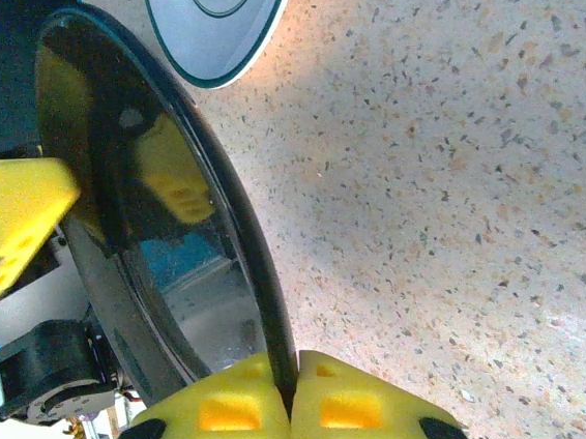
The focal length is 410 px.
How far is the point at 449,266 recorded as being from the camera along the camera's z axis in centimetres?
13.9

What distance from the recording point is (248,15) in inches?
7.77

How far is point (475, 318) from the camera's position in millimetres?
135

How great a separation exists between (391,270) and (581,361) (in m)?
0.067

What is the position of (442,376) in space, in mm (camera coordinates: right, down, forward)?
(56, 59, 151)

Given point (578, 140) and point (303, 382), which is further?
point (578, 140)

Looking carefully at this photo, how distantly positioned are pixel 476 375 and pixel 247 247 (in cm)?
10.9

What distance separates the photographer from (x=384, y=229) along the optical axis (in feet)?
0.523

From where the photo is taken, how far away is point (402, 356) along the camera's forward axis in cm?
16.6

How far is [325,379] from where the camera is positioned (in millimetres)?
75

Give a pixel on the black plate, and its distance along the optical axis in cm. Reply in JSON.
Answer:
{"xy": [139, 240], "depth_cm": 18.4}

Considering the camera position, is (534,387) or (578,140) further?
(534,387)

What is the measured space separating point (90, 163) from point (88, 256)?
5.6 cm

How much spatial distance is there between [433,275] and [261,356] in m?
0.082

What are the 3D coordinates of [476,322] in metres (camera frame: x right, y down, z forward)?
(0.061, 0.034, 0.134)

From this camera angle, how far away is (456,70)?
0.402ft

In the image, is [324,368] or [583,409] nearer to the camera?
[324,368]

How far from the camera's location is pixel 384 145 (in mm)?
151
